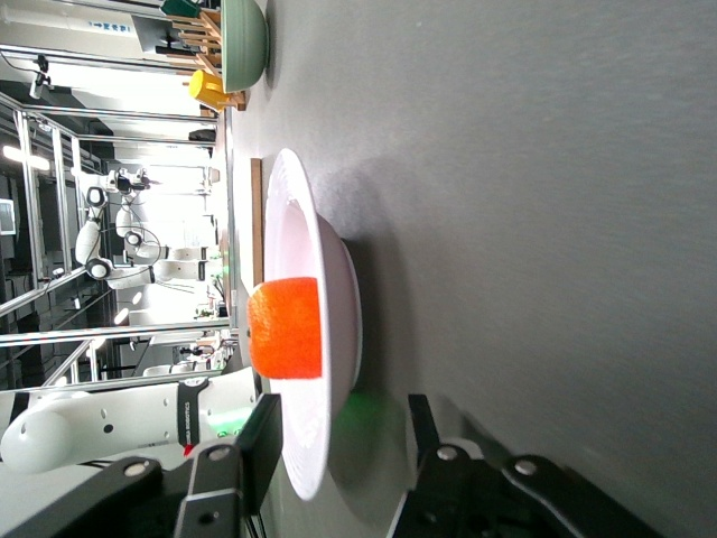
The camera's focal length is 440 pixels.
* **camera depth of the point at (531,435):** 120 mm
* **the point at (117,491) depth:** 102 mm
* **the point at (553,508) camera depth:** 93 mm
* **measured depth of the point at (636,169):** 88 mm
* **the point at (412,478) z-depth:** 190 mm
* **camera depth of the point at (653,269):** 86 mm
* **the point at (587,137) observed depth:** 100 mm
